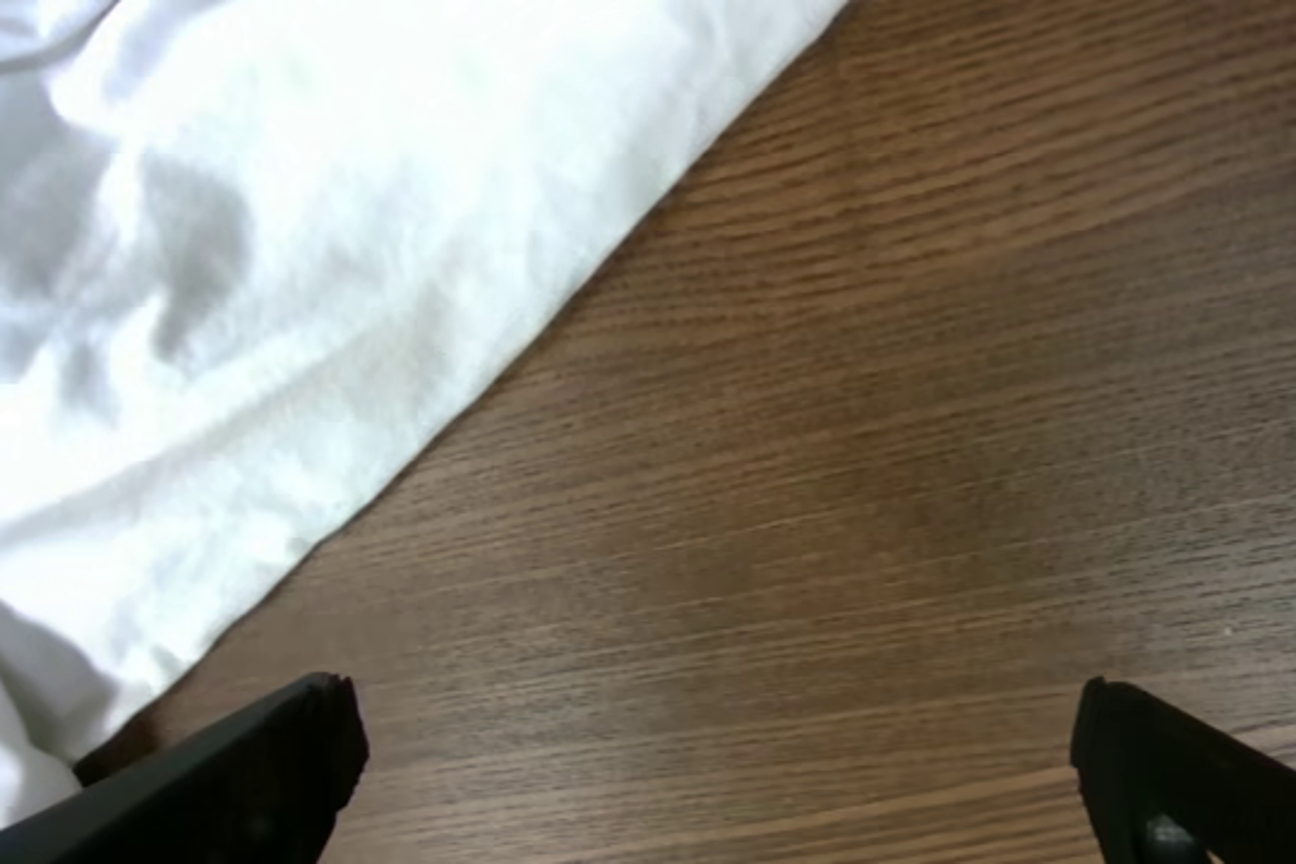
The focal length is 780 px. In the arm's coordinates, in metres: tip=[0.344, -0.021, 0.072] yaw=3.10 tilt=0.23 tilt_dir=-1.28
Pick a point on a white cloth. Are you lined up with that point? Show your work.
White cloth: at (301, 193)
Going straight down, the gripper lands at: (748, 506)
Gap right in the image ≈ -0.100 m
Gap up in the image ≈ 0.069 m
Image right, in the arm's axes = (cos(yaw), sin(yaw)) = (cos(3.10), sin(3.10)) = (-0.999, 0.042)
Image up, in the arm's axes = (-sin(yaw), cos(yaw)) = (-0.042, -0.999)
Move = gap right · image right + gap up · image up = -0.100 · (-0.999, 0.042) + 0.069 · (-0.042, -0.999) = (0.097, -0.073) m
New position = tip + move = (0.344, -0.021) + (0.097, -0.073) = (0.441, -0.094) m
Distance to move = √(0.097² + (-0.073)²) = 0.121 m
Lined up (within 0.02 m)? 0.121 ≥ 0.02, so no
